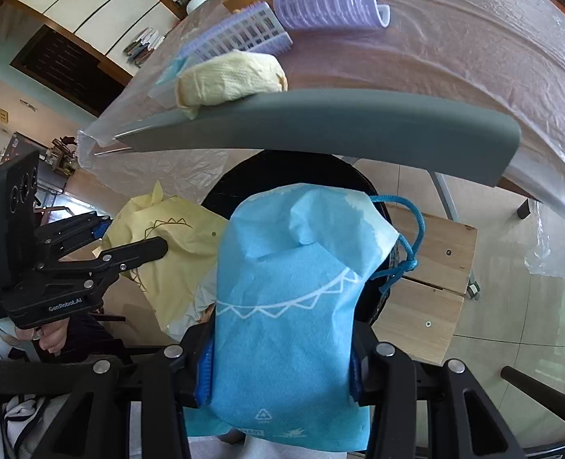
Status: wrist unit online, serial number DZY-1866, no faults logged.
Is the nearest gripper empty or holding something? Holding a bag
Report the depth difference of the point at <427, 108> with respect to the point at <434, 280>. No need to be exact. -29cm
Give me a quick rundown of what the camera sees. A black gripper is holding a drawstring bag in front of a dark round container, below the edge of a table covered in clear plastic. Another robot gripper at the left has hold of a second cloth or bag, and there are plastic items and a pale lump up on the table. The floor is tiled, with a wooden board or seat at the right.
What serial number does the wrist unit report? DZY-1866
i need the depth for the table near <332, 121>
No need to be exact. 10cm
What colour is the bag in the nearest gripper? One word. Blue
